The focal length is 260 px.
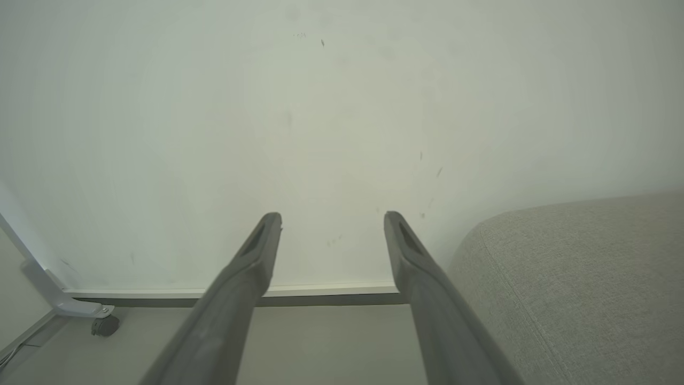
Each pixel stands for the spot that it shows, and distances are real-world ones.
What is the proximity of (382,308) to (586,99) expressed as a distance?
566 mm

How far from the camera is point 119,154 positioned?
541mm

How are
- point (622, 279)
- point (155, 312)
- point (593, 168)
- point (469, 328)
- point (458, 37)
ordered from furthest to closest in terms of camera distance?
point (155, 312), point (593, 168), point (458, 37), point (622, 279), point (469, 328)

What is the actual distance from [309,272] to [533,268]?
0.469 metres

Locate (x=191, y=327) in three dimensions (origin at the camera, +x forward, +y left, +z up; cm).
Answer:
(6.3, 3.8, -2.9)

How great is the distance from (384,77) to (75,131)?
2.141ft

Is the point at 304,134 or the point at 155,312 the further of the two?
the point at 155,312

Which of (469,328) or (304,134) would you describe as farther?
(304,134)

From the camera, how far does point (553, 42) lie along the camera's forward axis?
0.367 metres

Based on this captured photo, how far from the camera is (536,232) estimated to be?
307 mm

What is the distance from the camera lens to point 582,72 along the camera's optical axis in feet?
1.243

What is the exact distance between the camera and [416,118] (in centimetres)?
44.1

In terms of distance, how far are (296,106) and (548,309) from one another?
1.467ft

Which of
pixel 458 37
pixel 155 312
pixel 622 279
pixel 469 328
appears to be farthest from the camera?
pixel 155 312

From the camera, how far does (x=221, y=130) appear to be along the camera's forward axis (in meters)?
0.492

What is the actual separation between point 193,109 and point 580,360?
627mm

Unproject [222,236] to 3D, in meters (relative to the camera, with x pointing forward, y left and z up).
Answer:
(0.611, 0.287, -0.058)

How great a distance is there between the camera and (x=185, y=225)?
0.608 m

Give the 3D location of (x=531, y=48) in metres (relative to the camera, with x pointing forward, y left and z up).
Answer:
(0.375, -0.283, 0.245)

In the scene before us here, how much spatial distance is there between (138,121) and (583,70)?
0.785 metres

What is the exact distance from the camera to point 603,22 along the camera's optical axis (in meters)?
0.346

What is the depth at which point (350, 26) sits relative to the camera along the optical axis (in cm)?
39.2

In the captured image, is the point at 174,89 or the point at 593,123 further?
the point at 174,89
